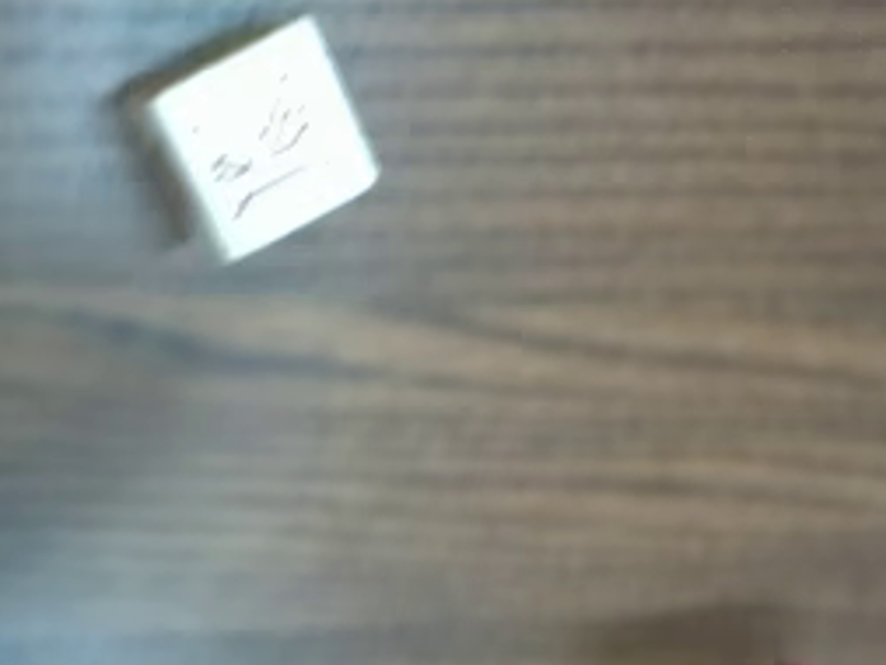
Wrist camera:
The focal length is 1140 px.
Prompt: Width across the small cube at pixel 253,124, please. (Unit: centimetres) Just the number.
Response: 3.1

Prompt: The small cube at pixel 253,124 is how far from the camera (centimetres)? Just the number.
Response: 18.5

